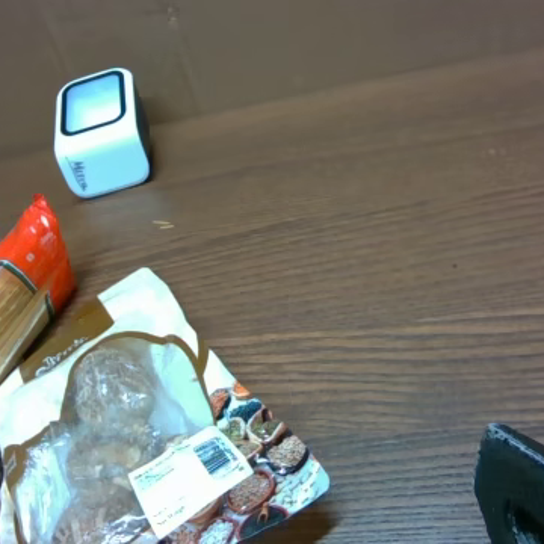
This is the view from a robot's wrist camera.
the packet near x=151, y=455 forward offset from fingertips along the tool axis: 107 mm
gripper translation to the printed barcode near x=215, y=455: 10 mm left, 100 mm down, 98 mm forward
lateral and vertical gripper move to the packet near x=151, y=455: 42 mm left, 110 mm down
